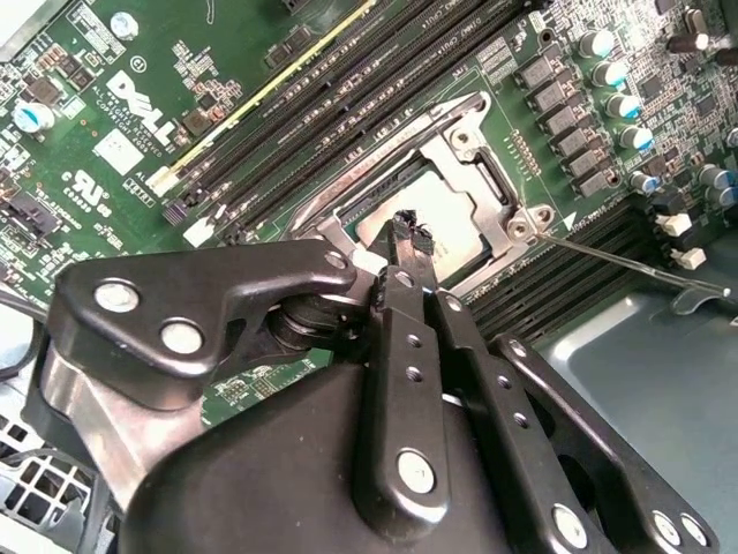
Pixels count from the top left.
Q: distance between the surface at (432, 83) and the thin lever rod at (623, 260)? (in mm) 114
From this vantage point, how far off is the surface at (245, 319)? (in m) 0.094
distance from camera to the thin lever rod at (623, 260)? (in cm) 19.9
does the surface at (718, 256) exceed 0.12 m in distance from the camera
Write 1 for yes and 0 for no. 1
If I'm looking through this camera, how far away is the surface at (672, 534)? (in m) 0.078
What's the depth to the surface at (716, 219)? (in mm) 204
